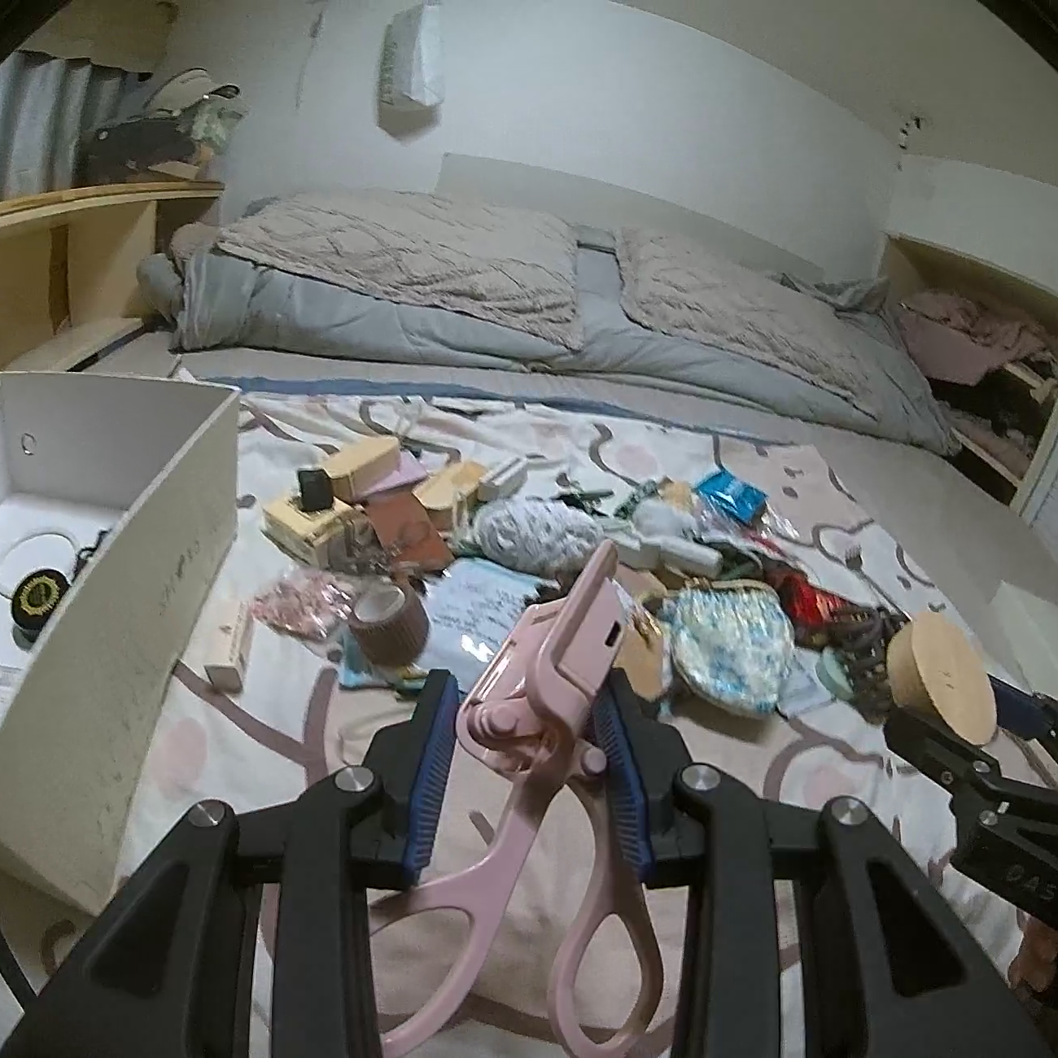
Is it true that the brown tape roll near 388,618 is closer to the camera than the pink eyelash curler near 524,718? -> no
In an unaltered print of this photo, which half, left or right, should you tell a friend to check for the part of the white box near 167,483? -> left
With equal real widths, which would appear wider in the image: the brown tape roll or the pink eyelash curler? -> the pink eyelash curler
